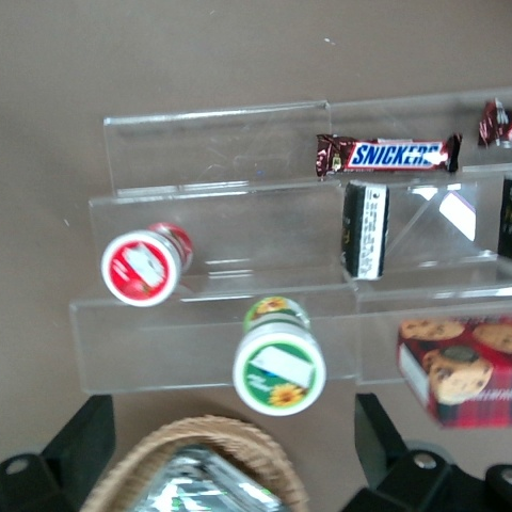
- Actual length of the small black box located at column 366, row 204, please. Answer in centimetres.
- 7.5 centimetres
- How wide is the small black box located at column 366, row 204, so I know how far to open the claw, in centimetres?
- 3.5 centimetres
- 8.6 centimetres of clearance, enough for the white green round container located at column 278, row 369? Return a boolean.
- true
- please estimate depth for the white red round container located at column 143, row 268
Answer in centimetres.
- 29.7 centimetres
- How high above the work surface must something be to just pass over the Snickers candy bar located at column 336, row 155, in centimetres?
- 4.9 centimetres
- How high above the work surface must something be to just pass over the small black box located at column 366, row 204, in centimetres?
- 14.2 centimetres
